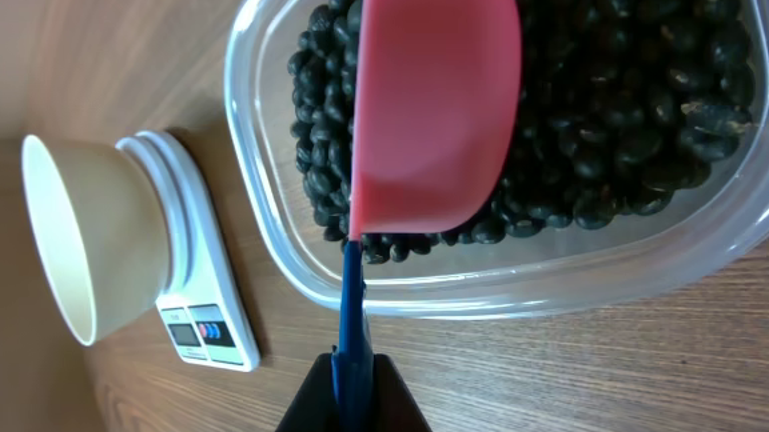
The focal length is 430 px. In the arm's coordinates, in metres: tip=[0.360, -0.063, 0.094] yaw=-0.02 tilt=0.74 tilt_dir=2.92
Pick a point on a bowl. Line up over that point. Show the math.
Bowl: pixel (569, 270)
Where the gripper would land: (444, 313)
Offset right in the image ≈ 0.030 m
Offset up in the image ≈ 0.022 m
Image right, in the arm's axes = (cos(yaw), sin(yaw)) = (cos(-0.02), sin(-0.02)) = (1.000, -0.020)
Image up, in the arm's axes = (-sin(yaw), cos(yaw)) = (0.020, 1.000)
Move = offset right · image right + offset up · image up = 0.030 · (1.000, -0.020) + 0.022 · (0.020, 1.000) = (0.030, 0.021) m
New position = tip + move = (0.360, -0.063) + (0.030, 0.021) = (0.390, -0.042) m
Distance to move = √(0.030² + 0.021²) = 0.037 m
Lined up before moving (within 0.02 m)? 0.037 ≥ 0.02, so no
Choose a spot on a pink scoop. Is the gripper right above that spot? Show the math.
Pink scoop: pixel (438, 70)
Where the gripper would land: (444, 313)
Offset right in the image ≈ -0.002 m
Offset up in the image ≈ 0.064 m
Image right, in the arm's axes = (cos(yaw), sin(yaw)) = (cos(-0.02), sin(-0.02)) = (1.000, -0.020)
Image up, in the arm's axes = (-sin(yaw), cos(yaw)) = (0.020, 1.000)
Move = offset right · image right + offset up · image up = -0.002 · (1.000, -0.020) + 0.064 · (0.020, 1.000) = (-0.001, 0.064) m
New position = tip + move = (0.360, -0.063) + (-0.001, 0.064) = (0.359, 0.001) m
Distance to move = √((-0.001)² + 0.064²) = 0.064 m
Lined up (within 0.02 m)? 0.064 ≥ 0.02, so no
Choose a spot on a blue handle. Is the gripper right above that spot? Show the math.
Blue handle: pixel (353, 352)
Where the gripper would land: (444, 313)
Offset right in the image ≈ 0.008 m, ignoring height (the point only appears left of the landing spot because of the viewpoint)
Offset up in the image ≈ 0.014 m, ignoring height (the point only appears below the landing spot because of the viewpoint)
Image right, in the arm's axes = (cos(yaw), sin(yaw)) = (cos(-0.02), sin(-0.02)) = (1.000, -0.020)
Image up, in the arm's axes = (-sin(yaw), cos(yaw)) = (0.020, 1.000)
Move = offset right · image right + offset up · image up = 0.008 · (1.000, -0.020) + 0.014 · (0.020, 1.000) = (0.008, 0.014) m
New position = tip + move = (0.360, -0.063) + (0.008, 0.014) = (0.368, -0.049) m
Distance to move = √(0.008² + 0.014²) = 0.016 m
Lined up (within 0.02 m)? 0.016 < 0.02, so yes
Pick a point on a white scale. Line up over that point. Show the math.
White scale: pixel (198, 304)
Where the gripper would land: (444, 313)
Offset right in the image ≈ -0.268 m
Offset up in the image ≈ -0.118 m, ignoring height (the point only appears above the landing spot because of the viewpoint)
Image right, in the arm's axes = (cos(yaw), sin(yaw)) = (cos(-0.02), sin(-0.02)) = (1.000, -0.020)
Image up, in the arm's axes = (-sin(yaw), cos(yaw)) = (0.020, 1.000)
Move = offset right · image right + offset up · image up = -0.268 · (1.000, -0.020) + (-0.118) · (0.020, 1.000) = (-0.270, -0.113) m
New position = tip + move = (0.360, -0.063) + (-0.270, -0.113) = (0.090, -0.176) m
Distance to move = √((-0.270)² + (-0.113)²) = 0.293 m
Lined up before moving (within 0.02 m)? 0.293 ≥ 0.02, so no
